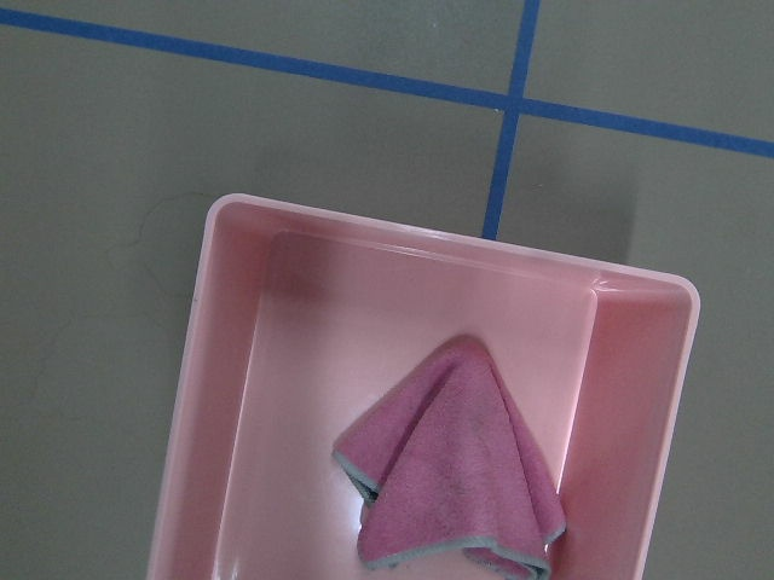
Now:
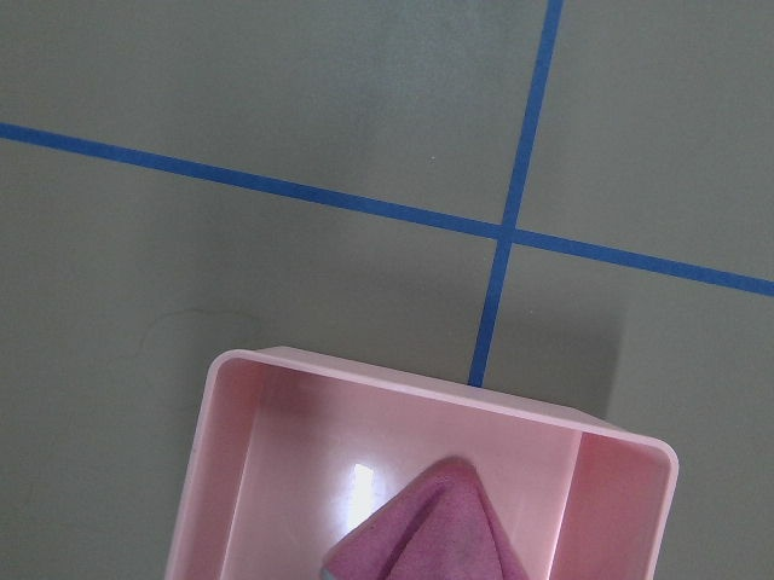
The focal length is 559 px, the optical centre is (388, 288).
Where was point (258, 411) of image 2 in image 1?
[263, 294]
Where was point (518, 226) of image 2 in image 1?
[525, 96]
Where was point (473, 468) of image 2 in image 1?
[484, 345]
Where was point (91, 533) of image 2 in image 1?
[99, 424]
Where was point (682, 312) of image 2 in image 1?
[698, 180]
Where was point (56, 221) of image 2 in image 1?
[50, 106]
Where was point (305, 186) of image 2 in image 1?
[303, 60]
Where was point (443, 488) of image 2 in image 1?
[454, 363]
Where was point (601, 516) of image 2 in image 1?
[618, 380]
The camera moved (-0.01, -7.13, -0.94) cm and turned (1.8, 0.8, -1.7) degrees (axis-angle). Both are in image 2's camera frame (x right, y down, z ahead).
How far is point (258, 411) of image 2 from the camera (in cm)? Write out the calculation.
Match in image 1: (263, 294)
Lens distortion: small
Without the rotation = (263, 294) rotated by (-1.8, -0.8, 1.7) degrees = (254, 308)
Parallax in y = 308 - 411 = -103 px
Pixels from centre = 308 - 288 = 20 px
Depth = (focal length × move down - pixels from centre × move ahead) / parallax = (559 × (-7.13) - 20 × (-0.94)) / (-103) = (-3985.67 - (-18.8)) / (-103) = -3966.87 / (-103) = 38.5 cm
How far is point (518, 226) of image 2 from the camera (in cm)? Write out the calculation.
Match in image 1: (525, 96)
Lens distortion: small
Without the rotation = (525, 96) rotated by (-1.8, -0.8, 1.7) degrees = (521, 120)
Parallax in y = 120 - 226 = -106 px
Pixels from centre = 120 - 288 = -168 px
Depth = (focal length × move down - pixels from centre × move ahead) / parallax = (559 × (-7.13) - (-168) × (-0.94)) / (-106) = (-3985.67 - 157.92) / (-106) = -4143.59 / (-106) = 39.1 cm
